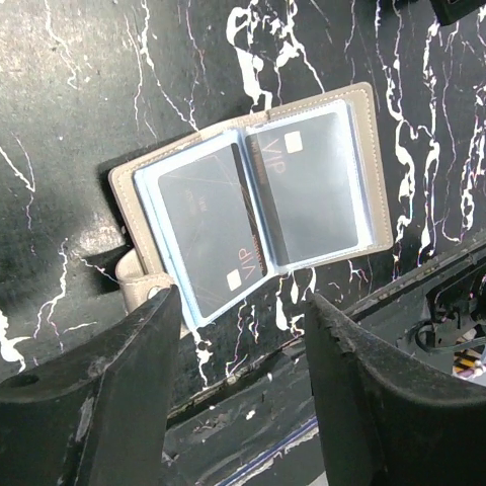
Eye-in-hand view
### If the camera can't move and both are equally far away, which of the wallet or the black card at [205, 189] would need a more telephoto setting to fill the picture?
the black card

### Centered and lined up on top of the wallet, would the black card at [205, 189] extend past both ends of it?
no

